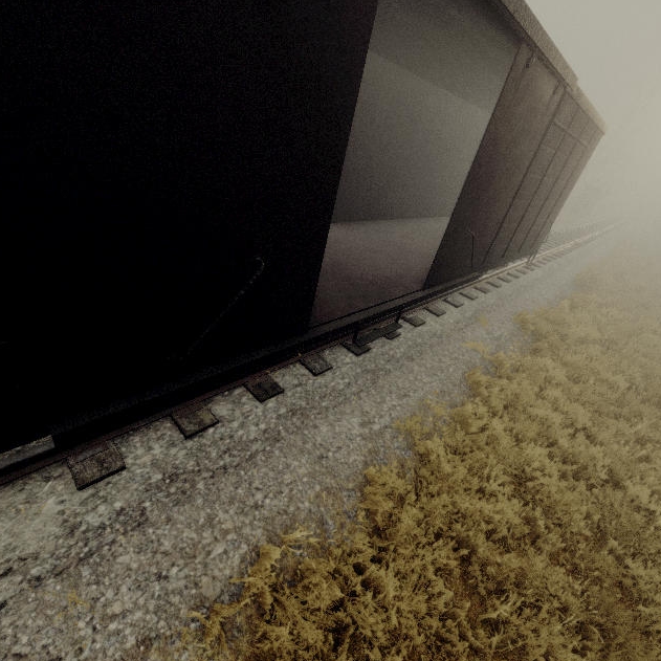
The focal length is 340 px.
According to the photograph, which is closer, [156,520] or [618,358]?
[156,520]

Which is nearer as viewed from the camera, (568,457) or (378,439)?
(378,439)

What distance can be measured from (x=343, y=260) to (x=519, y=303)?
23.7ft

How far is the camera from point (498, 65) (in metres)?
6.80

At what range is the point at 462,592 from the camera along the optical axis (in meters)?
3.75

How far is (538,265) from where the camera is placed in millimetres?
14595

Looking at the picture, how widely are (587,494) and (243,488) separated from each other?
4990 millimetres

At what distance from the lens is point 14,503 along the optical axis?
9.62 feet

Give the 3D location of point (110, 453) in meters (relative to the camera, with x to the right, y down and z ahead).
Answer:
(-2.28, 1.27, 3.45)

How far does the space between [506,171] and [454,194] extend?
23.0 feet

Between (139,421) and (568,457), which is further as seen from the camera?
(568,457)

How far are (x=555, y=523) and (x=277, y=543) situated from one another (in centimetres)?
390

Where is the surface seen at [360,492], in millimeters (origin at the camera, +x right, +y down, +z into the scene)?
(369, 1987, 4085)

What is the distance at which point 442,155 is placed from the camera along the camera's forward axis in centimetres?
1036

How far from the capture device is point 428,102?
8624 millimetres

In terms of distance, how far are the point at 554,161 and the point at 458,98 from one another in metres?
3.62

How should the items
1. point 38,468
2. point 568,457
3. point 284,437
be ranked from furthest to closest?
point 568,457
point 284,437
point 38,468

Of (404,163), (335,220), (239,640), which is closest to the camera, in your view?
(239,640)

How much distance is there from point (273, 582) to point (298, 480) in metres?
0.99

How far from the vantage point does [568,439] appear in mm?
5953

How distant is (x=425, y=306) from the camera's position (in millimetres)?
8274

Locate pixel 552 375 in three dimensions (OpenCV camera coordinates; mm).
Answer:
(4884, 999, 7399)

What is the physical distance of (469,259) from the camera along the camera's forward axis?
672 centimetres
